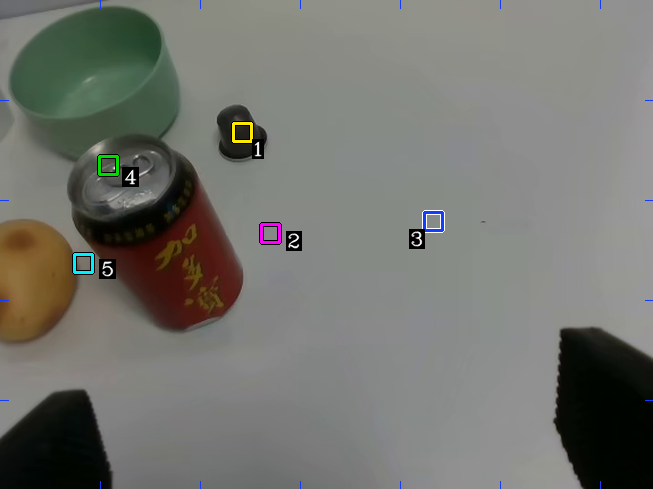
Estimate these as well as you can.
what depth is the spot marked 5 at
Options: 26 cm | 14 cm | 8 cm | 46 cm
46 cm
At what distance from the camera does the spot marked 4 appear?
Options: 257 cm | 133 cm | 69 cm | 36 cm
36 cm
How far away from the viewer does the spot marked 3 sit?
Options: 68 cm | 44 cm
44 cm
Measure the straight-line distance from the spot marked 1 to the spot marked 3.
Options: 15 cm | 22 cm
15 cm
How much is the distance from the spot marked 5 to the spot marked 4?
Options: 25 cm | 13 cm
13 cm
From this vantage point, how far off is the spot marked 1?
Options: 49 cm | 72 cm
49 cm
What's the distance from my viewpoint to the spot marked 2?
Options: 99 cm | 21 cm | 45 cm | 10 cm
45 cm
